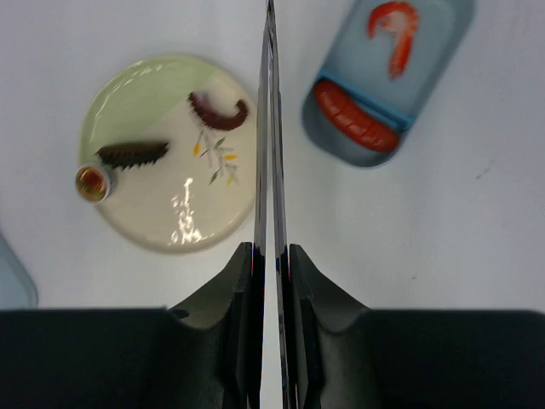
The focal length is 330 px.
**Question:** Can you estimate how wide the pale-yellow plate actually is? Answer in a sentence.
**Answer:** The real width of the pale-yellow plate is roughly 198 mm.

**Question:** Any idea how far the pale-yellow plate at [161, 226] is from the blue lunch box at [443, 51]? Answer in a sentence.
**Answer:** The actual distance between the pale-yellow plate and the blue lunch box is close to 341 mm.

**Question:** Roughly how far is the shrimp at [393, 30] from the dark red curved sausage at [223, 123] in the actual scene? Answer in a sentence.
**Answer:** Taking depth into account, the shrimp and the dark red curved sausage are 186 mm apart.

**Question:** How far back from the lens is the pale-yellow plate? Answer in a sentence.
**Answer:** As far as I can tell, the pale-yellow plate is 368 mm from the camera.

